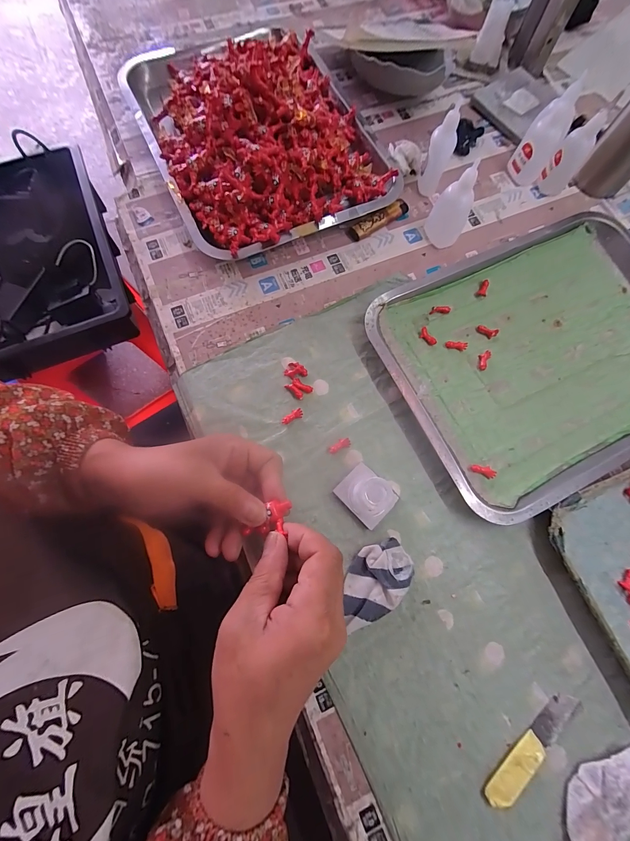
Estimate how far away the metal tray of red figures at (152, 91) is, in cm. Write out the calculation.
Edges: (217, 42), (310, 235)
Physical size ≈ 26.0 cm
Size in pixels = √((310 - 217)² + (235 - 42)²) = 214 px
Focal length ≈ 320 px
Distance = focal length × physical size / size in pixels = 320 × 26.0 / 214 = 38.9 cm
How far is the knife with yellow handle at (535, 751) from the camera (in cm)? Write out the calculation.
Edges: (572, 697), (491, 807)
Physical size ≈ 10.9 cm
Size in pixels = √((572 - 491)² + (807 - 697)²) = 137 px
Distance = focal length × physical size / size in pixels = 320 × 10.9 / 137 = 25.5 cm
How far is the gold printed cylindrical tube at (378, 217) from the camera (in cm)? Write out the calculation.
Edges: (349, 236), (407, 204)
Physical size ≈ 8.1 cm
Size in pixels = √((407 - 349)² + (236 - 204)²) = 66 px
Distance = focal length × physical size / size in pixels = 320 × 8.1 / 66 = 39.3 cm
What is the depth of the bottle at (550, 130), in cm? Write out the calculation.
Edges: (584, 73), (513, 181)
Physical size ≈ 15.6 cm
Size in pixels = √((584 - 513)² + (181 - 73)²) = 129 px
Distance = focal length × physical size / size in pixels = 320 × 15.6 / 129 = 38.7 cm
